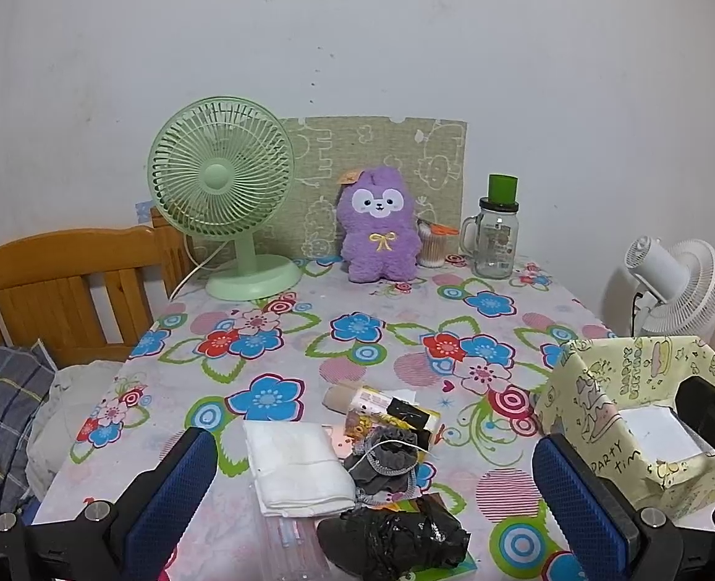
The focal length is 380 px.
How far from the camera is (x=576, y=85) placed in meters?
0.643

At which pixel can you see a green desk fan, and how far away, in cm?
[224,193], 49.1 cm

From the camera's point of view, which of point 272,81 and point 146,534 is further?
point 272,81

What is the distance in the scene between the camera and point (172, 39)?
1.851 feet

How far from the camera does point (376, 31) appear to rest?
1.966ft

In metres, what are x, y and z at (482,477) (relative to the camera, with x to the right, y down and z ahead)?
(0.105, 0.157, 0.281)

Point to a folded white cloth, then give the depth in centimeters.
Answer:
(298, 465), 25.5 centimeters

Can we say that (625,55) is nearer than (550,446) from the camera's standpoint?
No

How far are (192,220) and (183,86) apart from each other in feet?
1.086

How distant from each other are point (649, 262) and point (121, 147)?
1.139 meters

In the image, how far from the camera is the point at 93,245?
0.683 metres

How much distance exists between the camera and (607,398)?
0.221 metres

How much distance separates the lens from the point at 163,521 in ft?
0.229

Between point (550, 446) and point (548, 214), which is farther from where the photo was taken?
point (548, 214)

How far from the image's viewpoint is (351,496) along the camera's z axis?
0.247 metres

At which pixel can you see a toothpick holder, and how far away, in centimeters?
[434,246], 69.9 centimeters

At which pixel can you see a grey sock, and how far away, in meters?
[391, 462], 0.250 meters

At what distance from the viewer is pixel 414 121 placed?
2.235 ft

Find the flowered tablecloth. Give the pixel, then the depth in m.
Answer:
[308, 348], 0.472 m

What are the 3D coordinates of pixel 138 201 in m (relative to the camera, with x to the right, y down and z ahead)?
(-0.459, -0.194, 0.692)

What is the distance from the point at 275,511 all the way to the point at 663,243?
111.6 centimetres

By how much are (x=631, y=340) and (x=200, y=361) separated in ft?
1.583

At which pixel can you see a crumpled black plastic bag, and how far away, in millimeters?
(400,539), 178 millimeters
